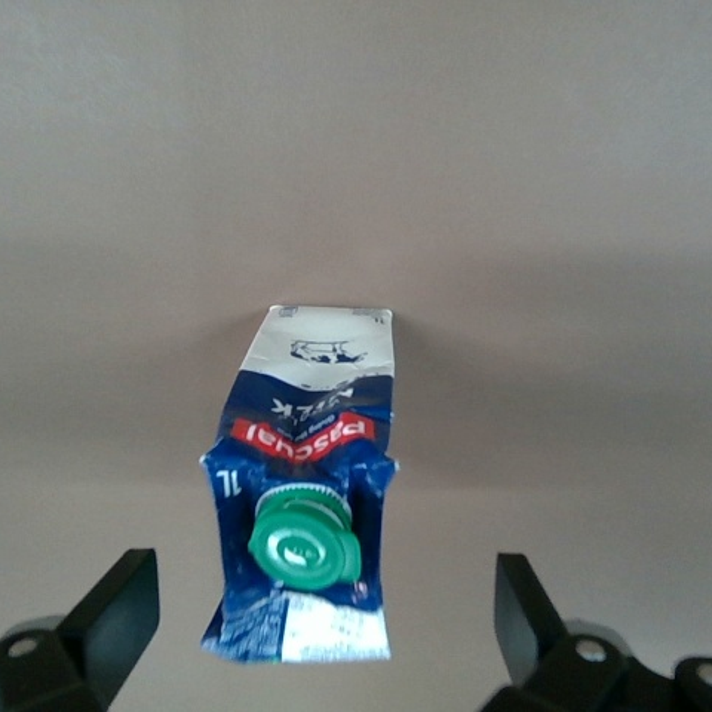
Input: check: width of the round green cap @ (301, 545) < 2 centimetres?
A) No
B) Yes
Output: A
